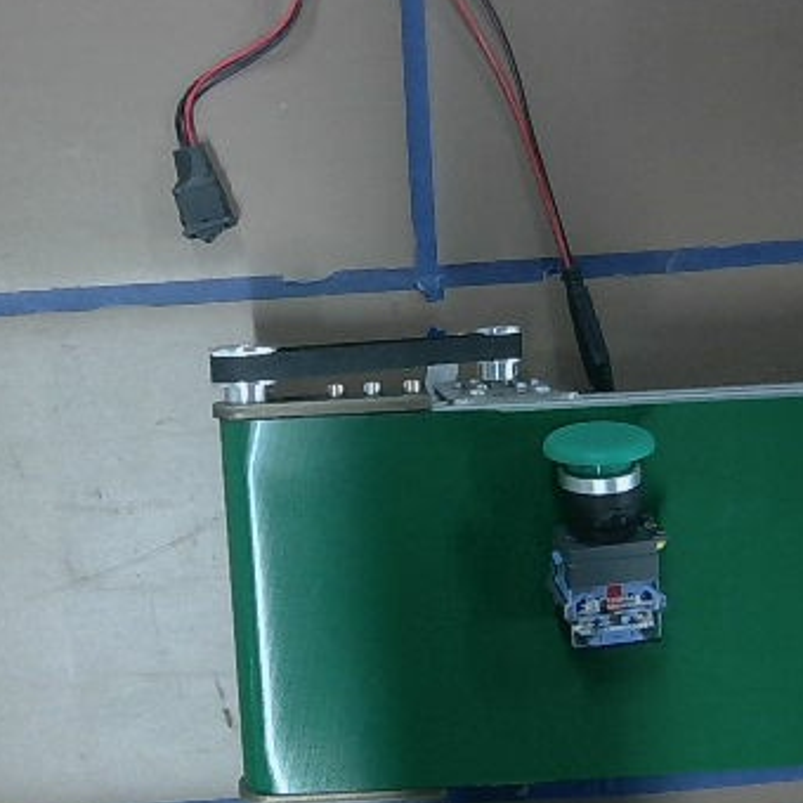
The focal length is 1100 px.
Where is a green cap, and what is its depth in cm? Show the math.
Position in the image: (591, 447)
Edges: (544, 448), (655, 448)
Span in the image = 655 − 544 = 111 px
Actual span ≈ 4.0 cm
Distance from the camera = focal length × actual span / span in the image = 1100 × 4.0 / 111 = 39.6 cm
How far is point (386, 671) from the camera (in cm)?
42.2
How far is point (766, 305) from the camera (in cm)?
47.5
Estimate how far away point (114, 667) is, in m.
0.500
